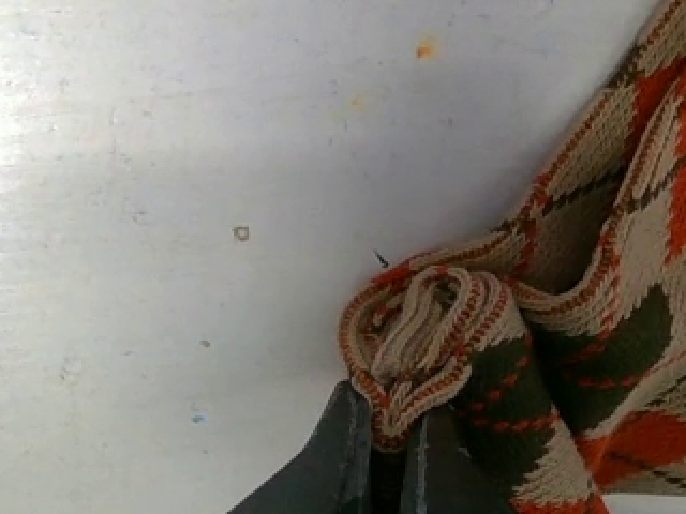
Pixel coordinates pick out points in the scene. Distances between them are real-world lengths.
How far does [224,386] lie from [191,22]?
2.65 inches

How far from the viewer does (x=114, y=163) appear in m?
0.138

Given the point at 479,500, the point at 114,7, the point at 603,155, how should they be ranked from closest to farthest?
1. the point at 479,500
2. the point at 114,7
3. the point at 603,155

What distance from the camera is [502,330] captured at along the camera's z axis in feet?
0.441

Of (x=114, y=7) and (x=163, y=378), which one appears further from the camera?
(x=163, y=378)

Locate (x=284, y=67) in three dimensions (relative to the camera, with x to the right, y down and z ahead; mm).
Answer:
(-9, -30, 135)

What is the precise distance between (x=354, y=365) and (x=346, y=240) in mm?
22

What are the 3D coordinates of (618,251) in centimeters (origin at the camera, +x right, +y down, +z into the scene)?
(4.9, -0.1, 14.5)

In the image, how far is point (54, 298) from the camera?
0.147 meters

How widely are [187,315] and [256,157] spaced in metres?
0.032

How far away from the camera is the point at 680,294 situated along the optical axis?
0.509ft

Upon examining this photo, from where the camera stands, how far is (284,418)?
0.168m

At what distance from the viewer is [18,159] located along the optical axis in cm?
13.5

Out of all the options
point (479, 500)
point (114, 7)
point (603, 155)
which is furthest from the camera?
point (603, 155)

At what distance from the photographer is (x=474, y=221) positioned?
0.508 feet

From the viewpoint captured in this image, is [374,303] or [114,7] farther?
[374,303]

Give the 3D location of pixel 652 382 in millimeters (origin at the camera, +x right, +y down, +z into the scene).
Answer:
(61, 25, 159)

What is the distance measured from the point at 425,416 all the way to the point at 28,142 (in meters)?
0.073

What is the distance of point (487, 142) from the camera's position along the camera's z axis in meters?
0.148

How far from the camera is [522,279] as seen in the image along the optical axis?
153 mm

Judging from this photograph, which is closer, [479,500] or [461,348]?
[479,500]

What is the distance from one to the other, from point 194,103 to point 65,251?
33mm

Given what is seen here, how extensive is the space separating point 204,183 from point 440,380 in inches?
1.98
